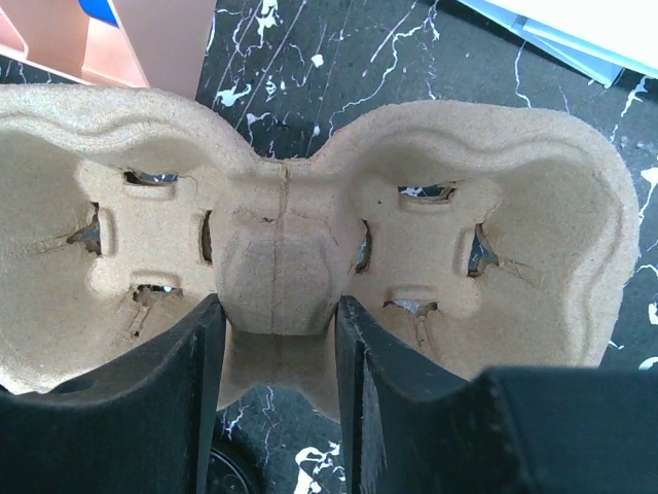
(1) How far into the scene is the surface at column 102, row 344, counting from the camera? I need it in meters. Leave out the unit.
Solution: 0.156
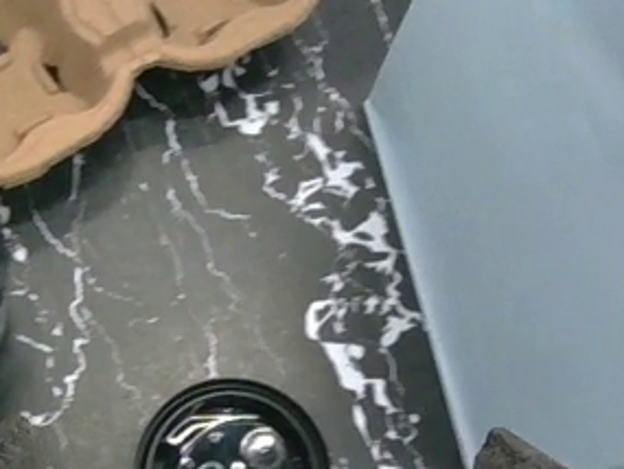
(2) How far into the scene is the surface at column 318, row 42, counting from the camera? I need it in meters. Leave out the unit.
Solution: 0.517
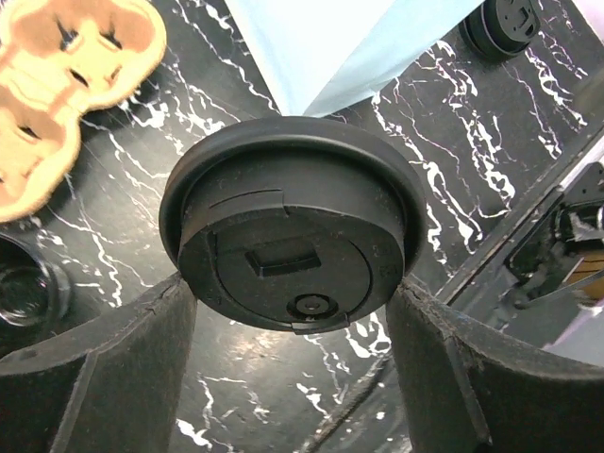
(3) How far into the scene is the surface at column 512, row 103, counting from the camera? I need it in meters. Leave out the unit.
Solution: 0.496
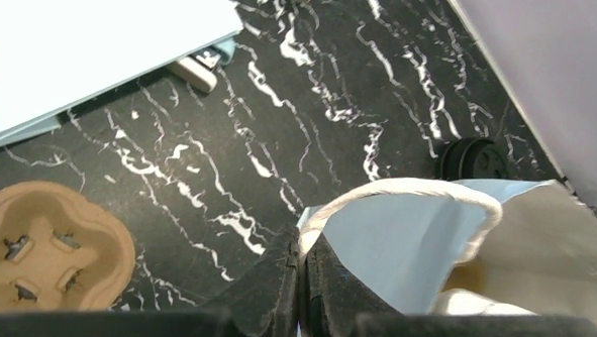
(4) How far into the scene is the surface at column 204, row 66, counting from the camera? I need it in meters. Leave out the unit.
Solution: 0.391
